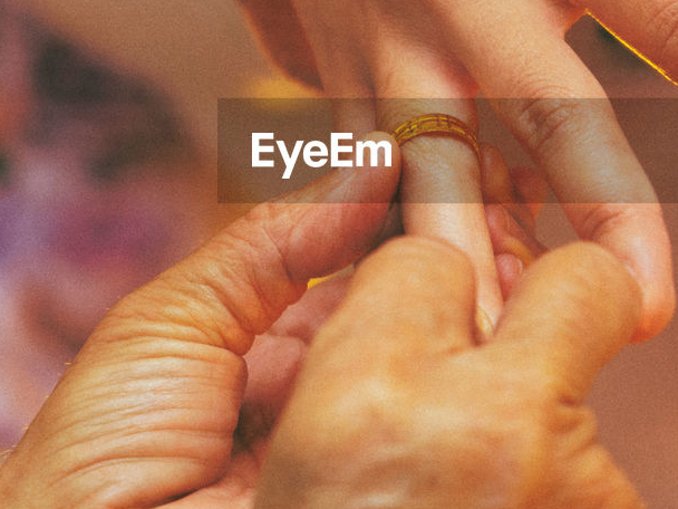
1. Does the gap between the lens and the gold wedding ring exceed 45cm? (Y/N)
N
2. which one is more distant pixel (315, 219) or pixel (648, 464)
pixel (648, 464)
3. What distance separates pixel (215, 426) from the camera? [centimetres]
28.2cm
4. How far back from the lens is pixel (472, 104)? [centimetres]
30.8cm
